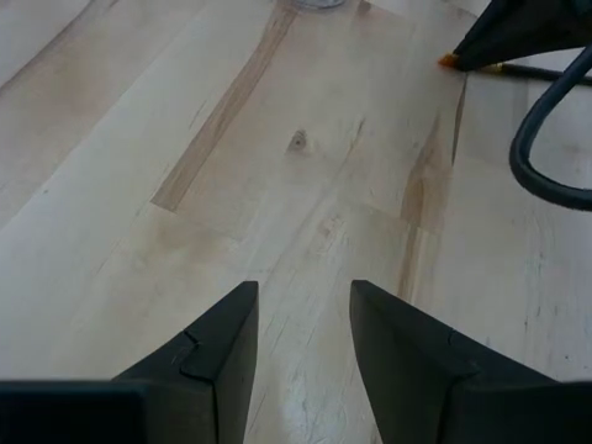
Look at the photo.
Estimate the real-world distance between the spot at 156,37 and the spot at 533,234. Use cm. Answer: 23.4 cm.
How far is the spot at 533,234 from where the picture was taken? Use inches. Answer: 8.5 in.
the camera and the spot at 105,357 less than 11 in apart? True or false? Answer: True.
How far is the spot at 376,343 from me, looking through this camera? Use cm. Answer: 8.8 cm.
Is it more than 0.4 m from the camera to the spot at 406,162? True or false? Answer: False.
